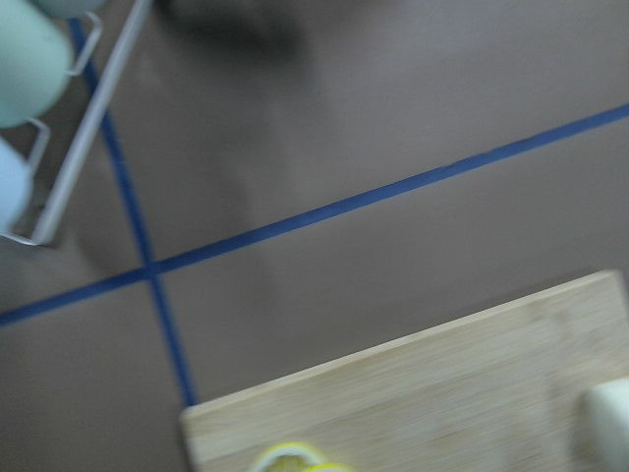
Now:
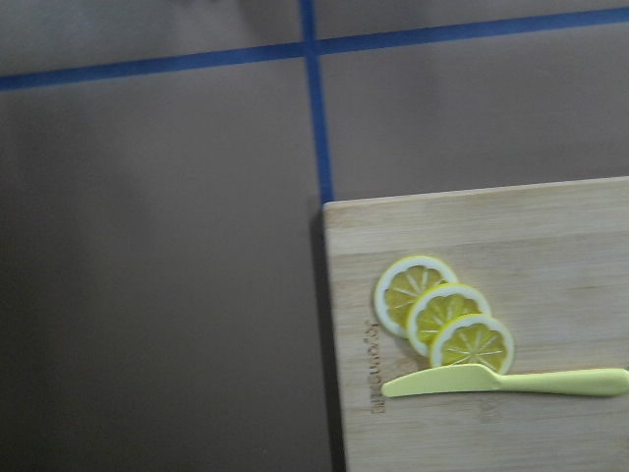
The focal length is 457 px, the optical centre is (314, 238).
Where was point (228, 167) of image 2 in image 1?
[92, 394]
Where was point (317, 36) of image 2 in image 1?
[157, 259]
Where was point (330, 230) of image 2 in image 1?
[191, 439]
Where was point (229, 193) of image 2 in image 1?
[97, 418]
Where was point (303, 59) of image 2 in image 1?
[146, 281]
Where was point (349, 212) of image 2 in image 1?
[209, 416]
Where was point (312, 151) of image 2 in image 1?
[168, 362]
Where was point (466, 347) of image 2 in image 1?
out of view
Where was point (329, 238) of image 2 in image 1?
[195, 445]
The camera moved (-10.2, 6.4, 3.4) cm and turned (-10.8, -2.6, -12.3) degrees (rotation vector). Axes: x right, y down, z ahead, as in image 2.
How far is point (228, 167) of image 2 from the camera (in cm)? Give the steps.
Same point in image 1: (92, 394)
Lens distortion: small
With the camera's turn undone = (92, 394) rotated by (10.8, 2.6, 12.3) degrees = (107, 256)
Shift in x = 107 - 228 = -121 px
Pixels from centre = 107 - 314 = -207 px
Depth = (focal length · move right - pixels from centre · move ahead) / shift = (457 · (-10.2) - (-207) · 3.4) / (-121) = (-4661.4 - (-703.8)) / (-121) = -3957.6 / (-121) = 32.7 cm
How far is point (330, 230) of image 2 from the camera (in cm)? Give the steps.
Same point in image 1: (191, 439)
Lens distortion: small
With the camera's turn undone = (191, 439) rotated by (10.8, 2.6, 12.3) degrees = (191, 316)
Shift in x = 191 - 330 = -139 px
Pixels from centre = 191 - 314 = -123 px
Depth = (focal length · move right - pixels from centre · move ahead) / shift = (457 · (-10.2) - (-123) · 3.4) / (-139) = (-4661.4 - (-418.2)) / (-139) = -4243.2 / (-139) = 30.5 cm
